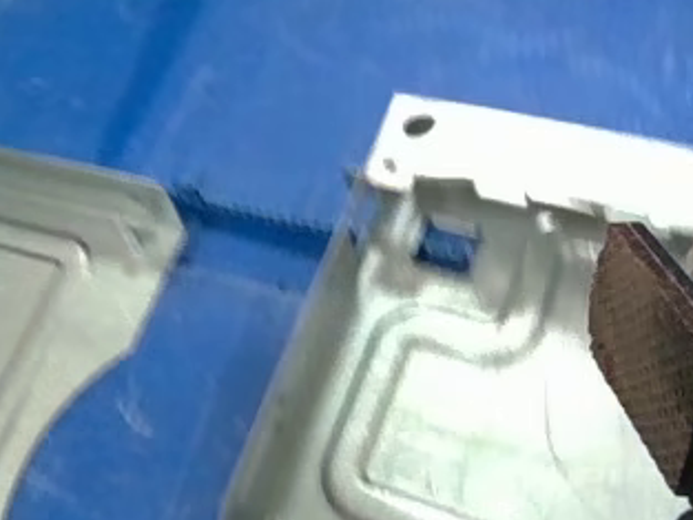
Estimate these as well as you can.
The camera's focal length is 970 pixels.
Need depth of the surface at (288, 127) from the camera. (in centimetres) 27.0cm.
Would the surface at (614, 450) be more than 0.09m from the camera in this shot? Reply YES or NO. YES
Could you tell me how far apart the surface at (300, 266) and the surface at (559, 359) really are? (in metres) Around 0.067m.
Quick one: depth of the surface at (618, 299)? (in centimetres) The surface at (618, 299) sits about 14.8cm away.
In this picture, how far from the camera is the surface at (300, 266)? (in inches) Around 9.8in.
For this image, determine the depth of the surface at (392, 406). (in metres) It's 0.222m away.
